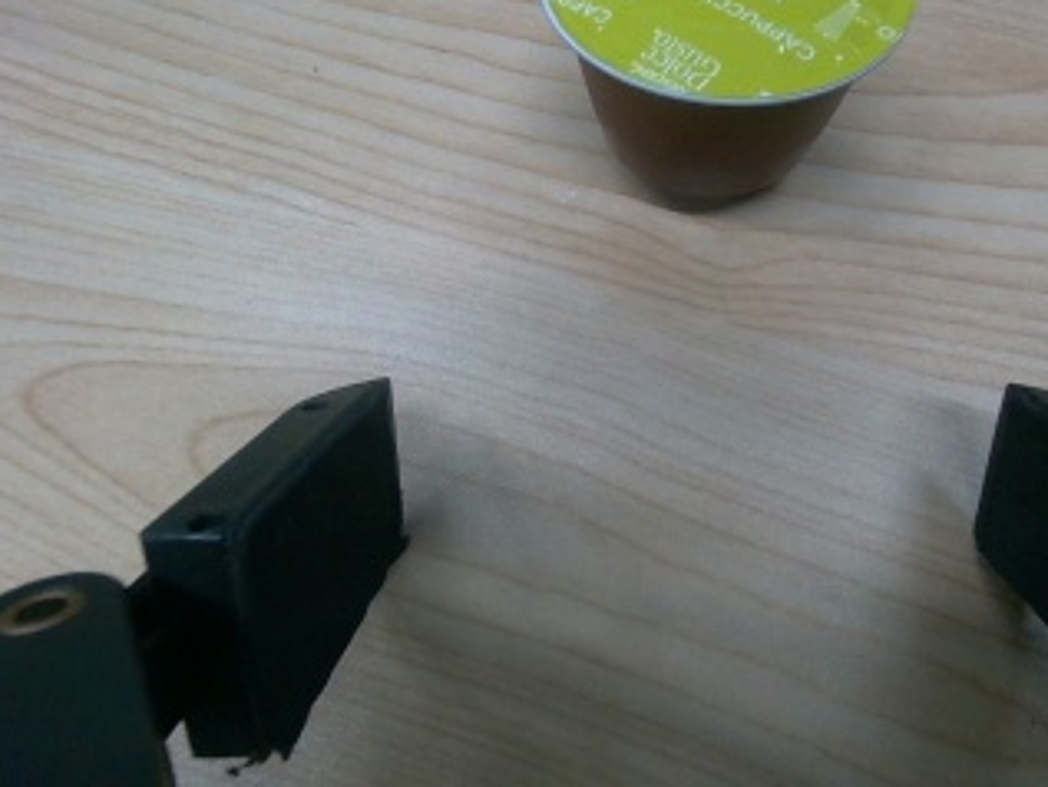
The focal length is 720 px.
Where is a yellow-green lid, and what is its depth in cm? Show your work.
Position in the image: (702, 47)
Edges: (576, 47), (890, 47)
Apparent span = 890 - 576 = 314 px
True span ≈ 4.2 cm
Distance from the camera = focal length * true span / apparent span = 720 * 4.2 / 314 = 9.6 cm
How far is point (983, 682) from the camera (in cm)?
9.1
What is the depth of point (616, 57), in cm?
9.5
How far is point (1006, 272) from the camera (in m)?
0.120
